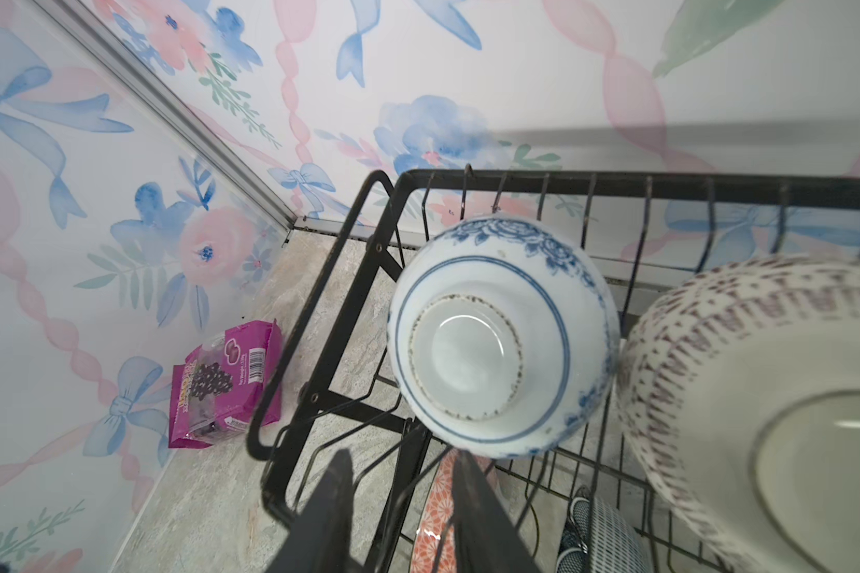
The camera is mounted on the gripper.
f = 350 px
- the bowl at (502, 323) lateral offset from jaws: 4 cm to the right.
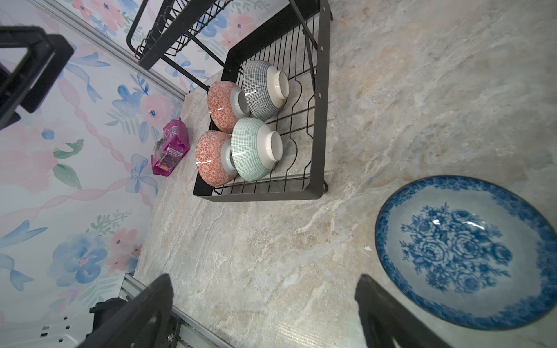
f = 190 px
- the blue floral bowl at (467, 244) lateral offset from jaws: 20 cm to the right.
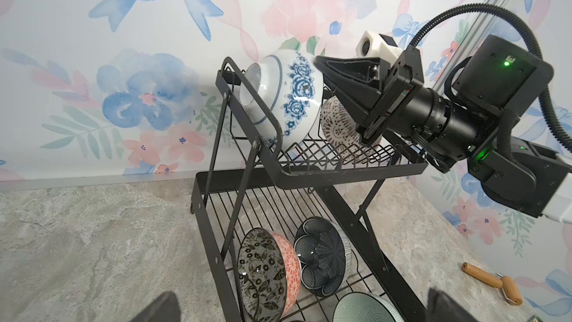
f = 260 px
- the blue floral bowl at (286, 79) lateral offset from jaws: 2 cm to the left.
